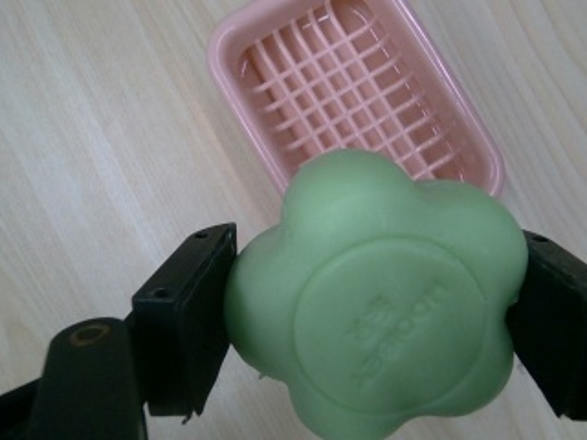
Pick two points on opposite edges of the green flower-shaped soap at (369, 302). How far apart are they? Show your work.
Physical span ≈ 6.0 cm
Opposite edges: (236, 259), (512, 349)
Span in pixels = √((512 − 236)² + (349 − 259)²) = 290 px
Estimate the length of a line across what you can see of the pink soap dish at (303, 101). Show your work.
Physical span ≈ 9.7 cm
Opposite edges: (224, 96), (464, 98)
Span in pixels = √((464 − 224)² + (98 − 96)²) = 240 px
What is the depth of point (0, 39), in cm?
19.0
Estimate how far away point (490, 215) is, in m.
0.076
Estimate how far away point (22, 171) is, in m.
0.188
